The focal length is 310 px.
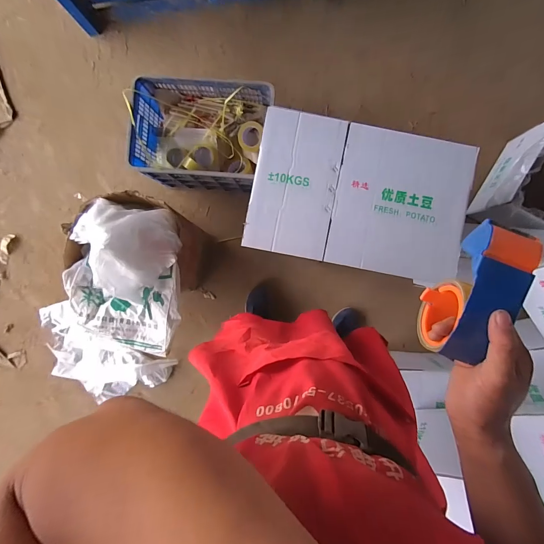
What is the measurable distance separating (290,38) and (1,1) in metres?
1.38

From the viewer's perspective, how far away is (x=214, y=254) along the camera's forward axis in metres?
1.41

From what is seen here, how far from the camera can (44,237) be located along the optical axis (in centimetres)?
150.2

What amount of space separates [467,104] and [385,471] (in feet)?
6.62

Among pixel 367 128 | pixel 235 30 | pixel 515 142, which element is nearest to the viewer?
pixel 367 128

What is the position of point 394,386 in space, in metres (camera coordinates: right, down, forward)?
(0.231, 0.211, 0.570)

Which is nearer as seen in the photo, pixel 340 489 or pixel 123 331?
pixel 340 489

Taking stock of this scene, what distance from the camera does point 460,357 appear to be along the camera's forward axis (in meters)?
0.33

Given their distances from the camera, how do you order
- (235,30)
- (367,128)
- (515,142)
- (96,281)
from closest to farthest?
(367,128) → (96,281) → (515,142) → (235,30)

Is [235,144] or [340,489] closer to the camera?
[340,489]

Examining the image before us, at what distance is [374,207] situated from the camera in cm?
87.0

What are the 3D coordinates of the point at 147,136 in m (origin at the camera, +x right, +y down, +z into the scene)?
(-0.494, -0.550, 1.235)

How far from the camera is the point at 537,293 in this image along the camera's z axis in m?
0.89

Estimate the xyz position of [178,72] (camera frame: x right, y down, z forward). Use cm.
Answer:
(-44.5, -96.1, 144.9)

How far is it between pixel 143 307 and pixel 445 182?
1.09m

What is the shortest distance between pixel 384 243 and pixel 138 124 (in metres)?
1.01

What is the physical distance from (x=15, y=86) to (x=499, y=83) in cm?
239.8

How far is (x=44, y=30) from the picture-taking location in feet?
4.67

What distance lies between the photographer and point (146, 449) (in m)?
0.18

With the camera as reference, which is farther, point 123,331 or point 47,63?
point 47,63

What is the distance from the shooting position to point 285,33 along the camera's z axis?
1.37 metres

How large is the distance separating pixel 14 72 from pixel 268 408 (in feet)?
6.43

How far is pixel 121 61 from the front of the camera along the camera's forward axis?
144.2 centimetres
